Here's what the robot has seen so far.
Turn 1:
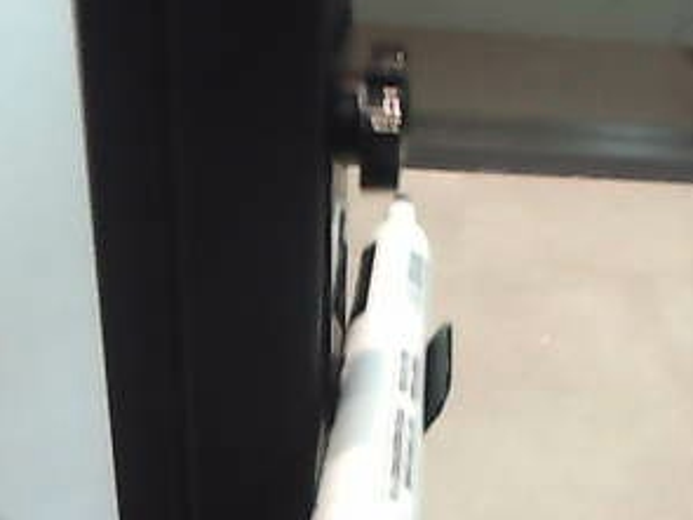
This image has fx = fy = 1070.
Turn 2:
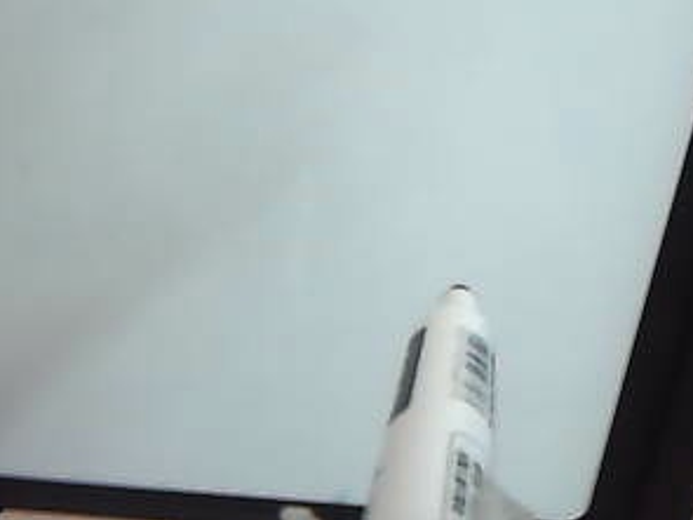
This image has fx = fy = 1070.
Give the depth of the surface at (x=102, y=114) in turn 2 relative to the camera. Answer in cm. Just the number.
32.5
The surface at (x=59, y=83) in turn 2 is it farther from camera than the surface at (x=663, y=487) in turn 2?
No
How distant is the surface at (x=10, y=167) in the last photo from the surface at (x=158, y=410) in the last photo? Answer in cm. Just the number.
9.9
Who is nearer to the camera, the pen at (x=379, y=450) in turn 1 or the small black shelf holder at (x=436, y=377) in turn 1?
pen
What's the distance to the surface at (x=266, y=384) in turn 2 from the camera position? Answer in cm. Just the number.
37.5
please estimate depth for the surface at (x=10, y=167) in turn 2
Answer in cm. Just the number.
33.8
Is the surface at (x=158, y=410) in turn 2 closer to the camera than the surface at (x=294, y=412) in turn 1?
No
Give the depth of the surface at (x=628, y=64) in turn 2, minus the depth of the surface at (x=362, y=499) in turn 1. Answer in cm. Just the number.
14.9
